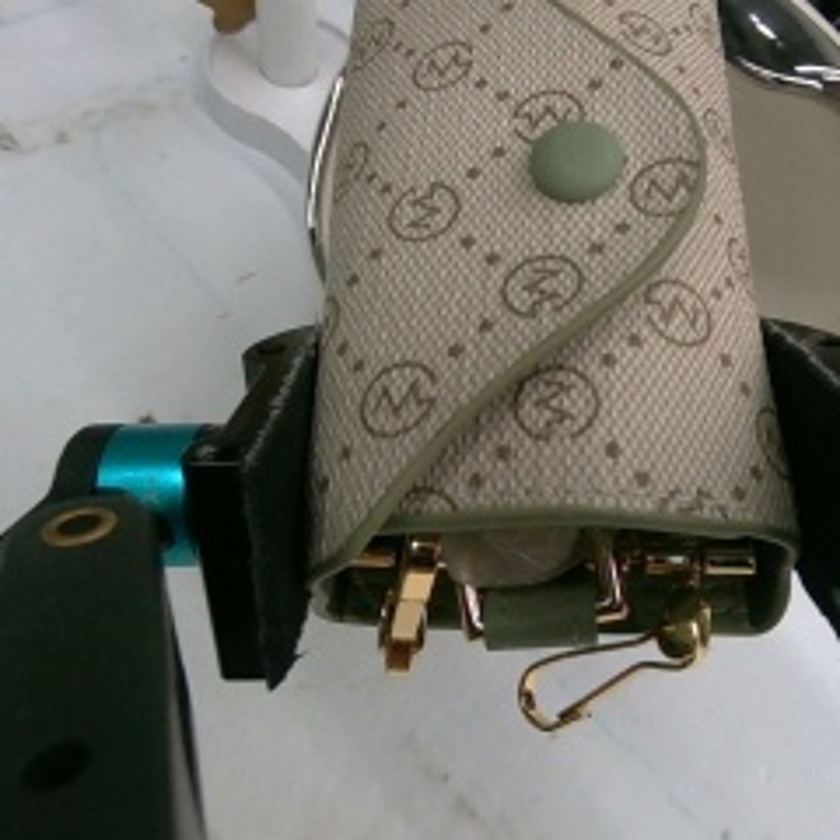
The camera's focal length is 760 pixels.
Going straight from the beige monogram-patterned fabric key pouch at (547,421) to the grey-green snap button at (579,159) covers 3 centimetres.
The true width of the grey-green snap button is 1 centimetre.
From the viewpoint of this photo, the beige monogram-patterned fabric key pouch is 9 centimetres away.
